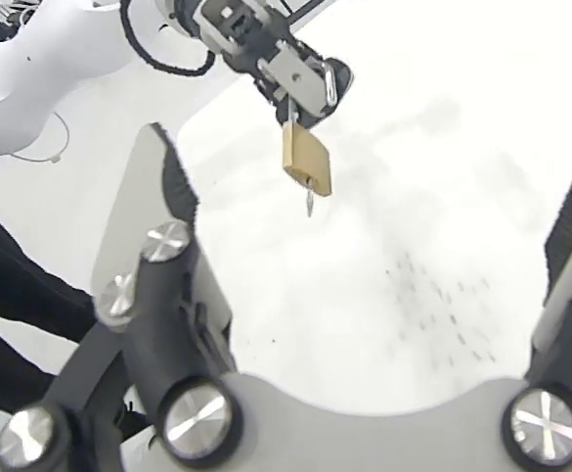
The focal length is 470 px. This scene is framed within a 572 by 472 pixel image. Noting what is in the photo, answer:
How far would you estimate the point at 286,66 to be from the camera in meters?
0.279

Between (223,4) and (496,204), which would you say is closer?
(223,4)

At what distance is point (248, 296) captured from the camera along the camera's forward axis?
0.489m

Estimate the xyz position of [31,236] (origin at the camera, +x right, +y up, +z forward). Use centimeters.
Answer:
(-148.3, 0.9, 302.8)

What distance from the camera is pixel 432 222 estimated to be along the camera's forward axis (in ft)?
1.249

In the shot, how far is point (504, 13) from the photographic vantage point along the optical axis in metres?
0.436

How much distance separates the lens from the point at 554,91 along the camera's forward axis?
355 mm

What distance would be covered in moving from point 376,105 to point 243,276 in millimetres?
231

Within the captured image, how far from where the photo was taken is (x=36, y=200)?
3.322m

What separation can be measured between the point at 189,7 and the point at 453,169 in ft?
0.834

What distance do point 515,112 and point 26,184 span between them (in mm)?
3804

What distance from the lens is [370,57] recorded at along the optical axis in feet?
1.824

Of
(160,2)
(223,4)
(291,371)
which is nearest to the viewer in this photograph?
(223,4)

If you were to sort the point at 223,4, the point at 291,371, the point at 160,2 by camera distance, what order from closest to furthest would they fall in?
1. the point at 223,4
2. the point at 160,2
3. the point at 291,371

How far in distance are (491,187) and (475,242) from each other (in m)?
0.048

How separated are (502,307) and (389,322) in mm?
86

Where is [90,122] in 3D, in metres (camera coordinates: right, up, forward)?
(-1.457, 0.841, 3.615)

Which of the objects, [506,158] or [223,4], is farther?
[506,158]

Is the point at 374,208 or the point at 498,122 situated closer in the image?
the point at 498,122

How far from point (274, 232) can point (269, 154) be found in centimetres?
12.7

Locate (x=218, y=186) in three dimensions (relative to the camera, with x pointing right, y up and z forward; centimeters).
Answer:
(-8.4, 6.5, 63.5)

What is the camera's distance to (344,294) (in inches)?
16.06

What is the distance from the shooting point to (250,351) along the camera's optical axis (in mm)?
453
